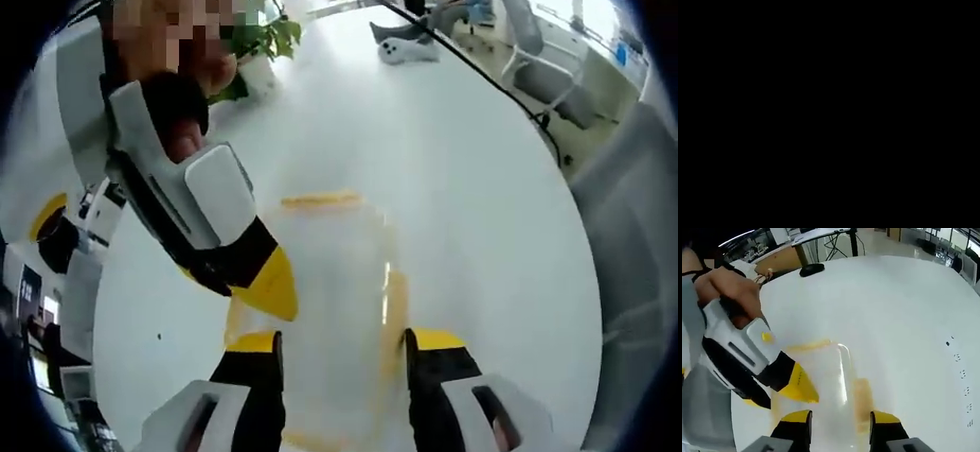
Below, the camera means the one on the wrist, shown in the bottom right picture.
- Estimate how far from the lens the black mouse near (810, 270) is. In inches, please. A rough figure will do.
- ~16 in
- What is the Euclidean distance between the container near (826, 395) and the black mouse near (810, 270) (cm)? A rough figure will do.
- ~44 cm
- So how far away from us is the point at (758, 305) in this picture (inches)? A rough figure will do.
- ~4 in
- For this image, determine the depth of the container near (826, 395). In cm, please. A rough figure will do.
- ~20 cm
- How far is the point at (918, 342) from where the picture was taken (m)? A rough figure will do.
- ~0.21 m
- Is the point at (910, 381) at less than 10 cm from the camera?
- no
